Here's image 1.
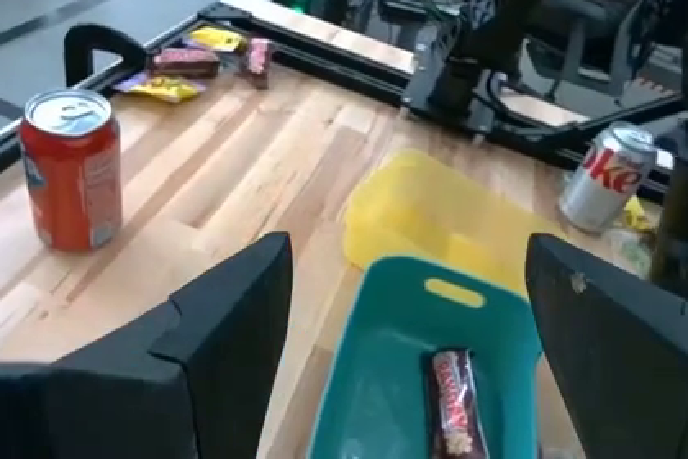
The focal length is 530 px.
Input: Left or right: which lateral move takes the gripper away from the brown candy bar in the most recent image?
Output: left
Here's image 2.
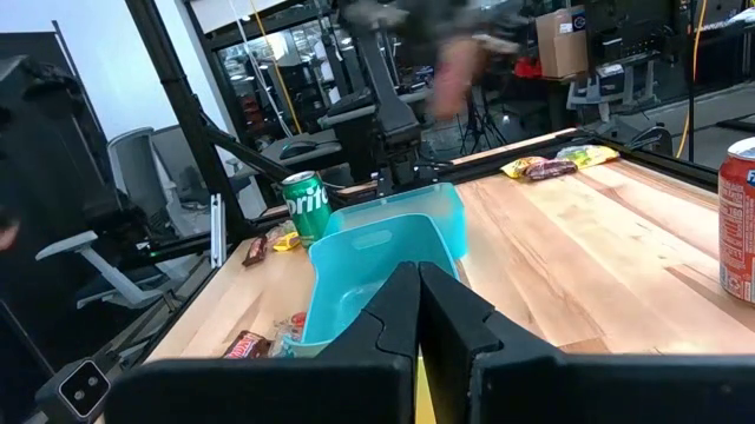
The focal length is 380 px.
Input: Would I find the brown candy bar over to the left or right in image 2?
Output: left
